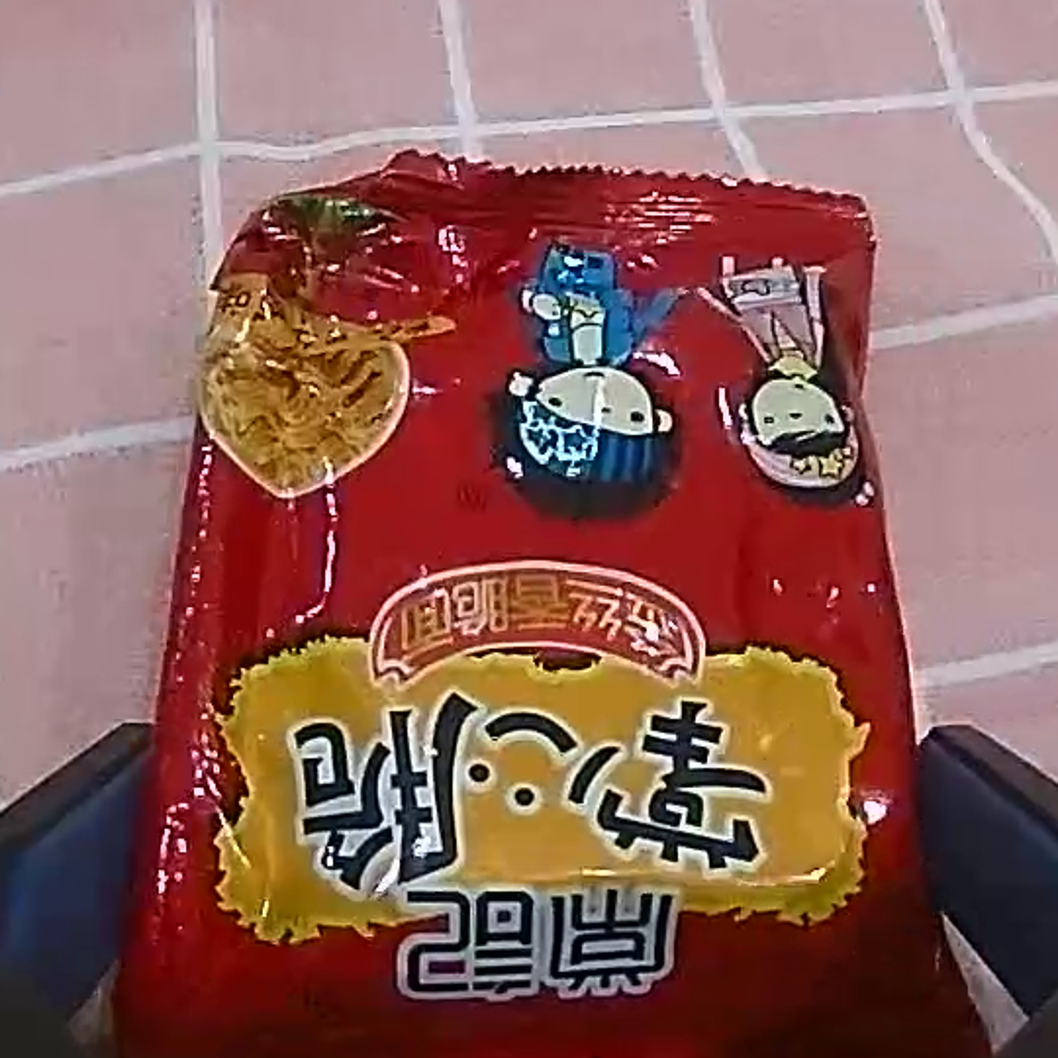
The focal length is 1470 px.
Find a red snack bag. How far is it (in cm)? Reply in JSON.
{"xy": [531, 825], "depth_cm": 12.5}
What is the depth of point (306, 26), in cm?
21.9
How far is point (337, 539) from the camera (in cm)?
13.8
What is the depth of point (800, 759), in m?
0.130
